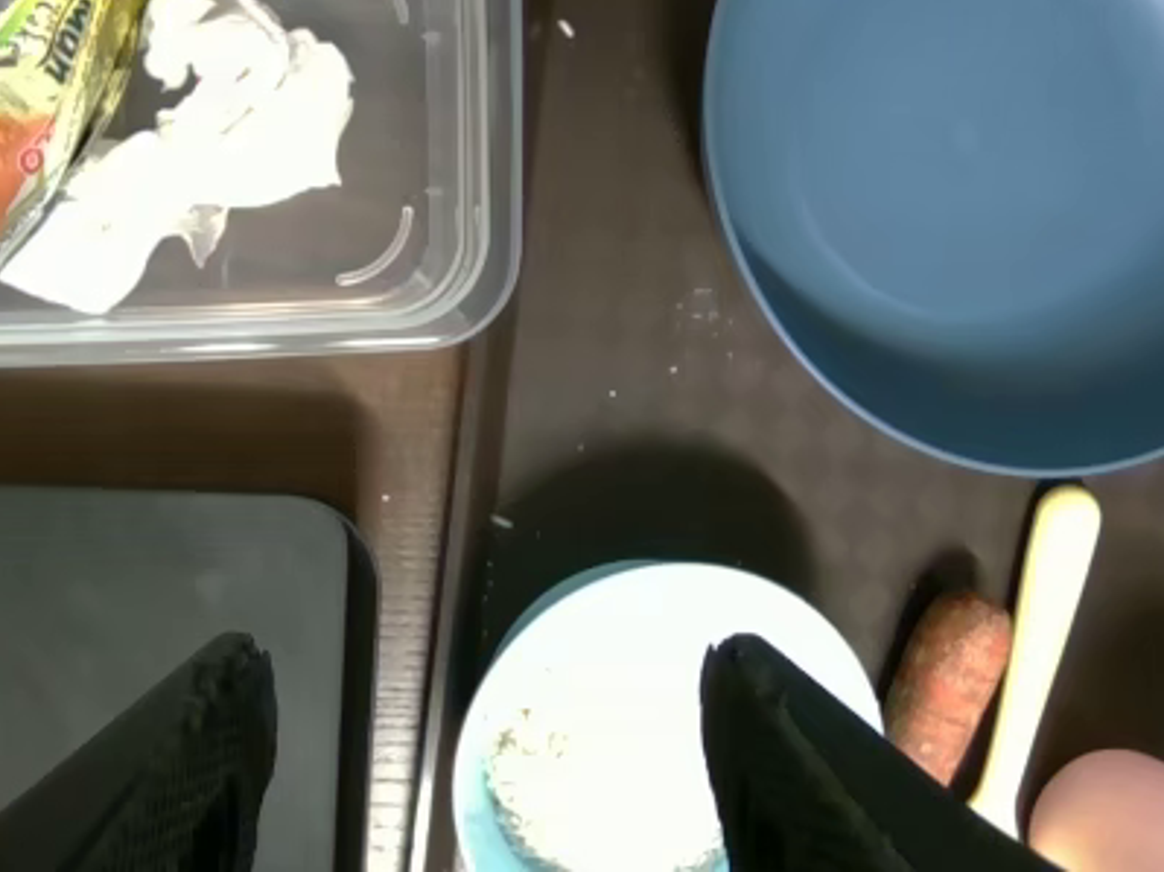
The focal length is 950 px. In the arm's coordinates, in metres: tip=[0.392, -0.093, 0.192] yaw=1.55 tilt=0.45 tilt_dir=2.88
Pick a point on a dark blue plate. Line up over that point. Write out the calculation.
Dark blue plate: at (1048, 88)
Where the gripper would land: (404, 445)
Error right in the image ≈ 0.208 m
Error up in the image ≈ 0.117 m
Image right, in the arm's axes = (cos(yaw), sin(yaw)) = (cos(1.55), sin(1.55)) = (0.021, 1.000)
Image up, in the arm's axes = (-sin(yaw), cos(yaw)) = (-1.000, 0.021)
Move = error right · image right + error up · image up = 0.208 · (0.021, 1.000) + 0.117 · (-1.000, 0.021) = (-0.113, 0.210) m
Target = tip + move = (0.392, -0.093) + (-0.113, 0.210) = (0.279, 0.117) m
Distance to move = √((-0.113)² + 0.210²) = 0.238 m
Lined up to begin with (within 0.02 m)? 0.238 ≥ 0.02, so no
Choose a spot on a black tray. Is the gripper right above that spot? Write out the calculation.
Black tray: at (660, 444)
Where the gripper would land: (404, 445)
Error right in the image ≈ 0.080 m
Error up in the image ≈ 0.001 m
Image right, in the arm's axes = (cos(yaw), sin(yaw)) = (cos(1.55), sin(1.55)) = (0.021, 1.000)
Image up, in the arm's axes = (-sin(yaw), cos(yaw)) = (-1.000, 0.021)
Move = error right · image right + error up · image up = 0.080 · (0.021, 1.000) + 0.001 · (-1.000, 0.021) = (0.001, 0.080) m
Target = tip + move = (0.392, -0.093) + (0.001, 0.080) = (0.393, -0.013) m
Distance to move = √(0.001² + 0.080²) = 0.080 m
Lined up (within 0.02 m)? 0.080 ≥ 0.02, so no
